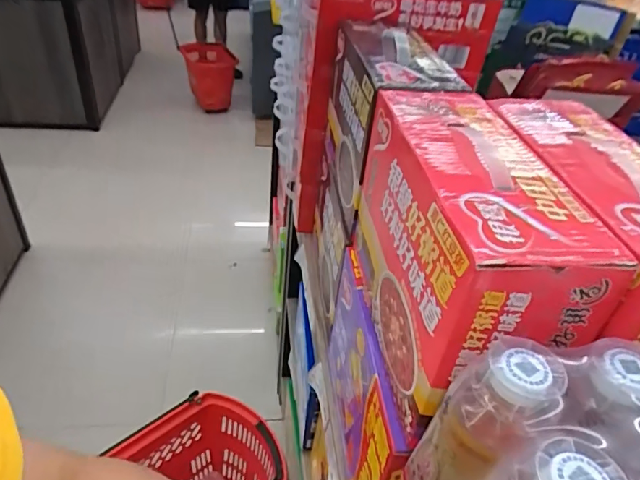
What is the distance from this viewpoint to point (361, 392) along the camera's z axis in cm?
54.3

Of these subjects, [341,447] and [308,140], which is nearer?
[341,447]

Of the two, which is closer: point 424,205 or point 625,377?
point 625,377

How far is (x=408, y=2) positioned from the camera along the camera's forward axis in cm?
75.4

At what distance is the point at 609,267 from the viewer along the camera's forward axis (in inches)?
12.05

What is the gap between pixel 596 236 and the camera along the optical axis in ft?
1.08

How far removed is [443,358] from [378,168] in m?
0.23

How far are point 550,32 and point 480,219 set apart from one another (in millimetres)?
1409

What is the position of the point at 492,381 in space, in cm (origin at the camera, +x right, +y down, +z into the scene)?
(10.0, 8.2, 28.9)

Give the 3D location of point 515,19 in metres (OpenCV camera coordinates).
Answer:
(0.645, -0.726, 1.636)

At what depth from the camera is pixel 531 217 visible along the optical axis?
0.34 meters

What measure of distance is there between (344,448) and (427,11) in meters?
0.65

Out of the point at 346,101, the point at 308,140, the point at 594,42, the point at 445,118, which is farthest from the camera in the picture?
the point at 594,42

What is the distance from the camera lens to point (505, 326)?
326mm

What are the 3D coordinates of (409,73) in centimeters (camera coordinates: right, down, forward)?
(10.1, -18.9, 55.8)

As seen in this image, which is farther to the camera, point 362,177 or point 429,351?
point 362,177

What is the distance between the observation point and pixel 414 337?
39.5 cm

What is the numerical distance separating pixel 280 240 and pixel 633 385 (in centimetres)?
146.2

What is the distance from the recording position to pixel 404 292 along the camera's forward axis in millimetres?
421

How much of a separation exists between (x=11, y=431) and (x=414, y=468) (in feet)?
0.89

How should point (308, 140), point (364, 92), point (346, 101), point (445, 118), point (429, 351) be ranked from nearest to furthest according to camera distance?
point (429, 351), point (445, 118), point (364, 92), point (346, 101), point (308, 140)

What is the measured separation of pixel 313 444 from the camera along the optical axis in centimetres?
97.8

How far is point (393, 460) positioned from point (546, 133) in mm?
332
